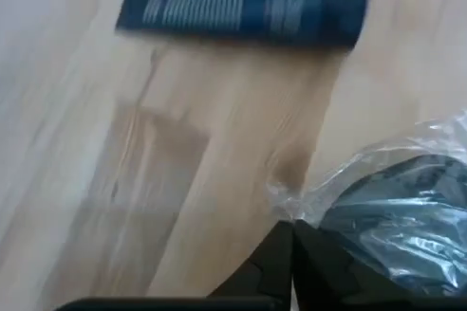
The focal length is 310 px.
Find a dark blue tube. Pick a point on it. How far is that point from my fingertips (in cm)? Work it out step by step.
Where the fingertips would meet: pixel (293, 227), depth ≈ 11.0 cm
Dark blue tube: pixel (287, 22), depth ≈ 13.6 cm
Ahead = object depth − fingertip depth = 13.6 − 11.0 = 2.6 cm
Right of the fingertips ≈ 0.0 cm
Down from the fingertips ≈ -8.6 cm
Distance = √(ahead² + right² + down²) = √(2.6² + 0.0² + (-8.6)²) = 9.0 cm
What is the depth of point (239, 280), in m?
0.06
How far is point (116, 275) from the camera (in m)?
0.12
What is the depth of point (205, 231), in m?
0.13
